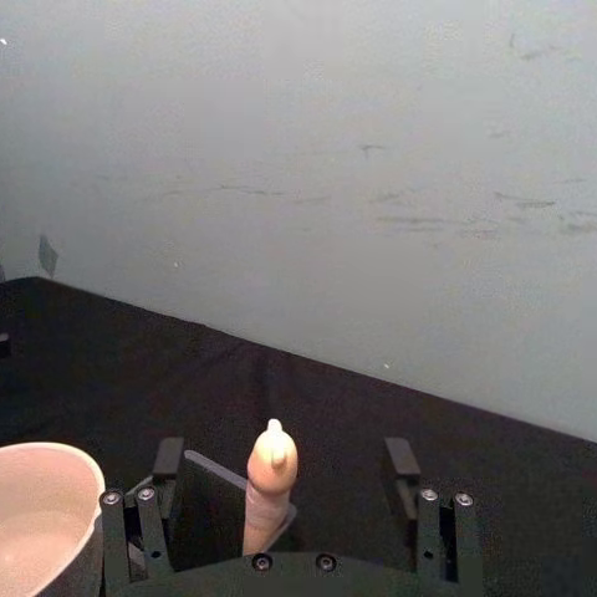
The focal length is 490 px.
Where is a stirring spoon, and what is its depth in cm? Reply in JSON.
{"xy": [271, 488], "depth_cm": 16.1}
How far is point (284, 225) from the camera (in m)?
0.491
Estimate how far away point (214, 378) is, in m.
0.502
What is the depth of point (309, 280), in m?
0.498
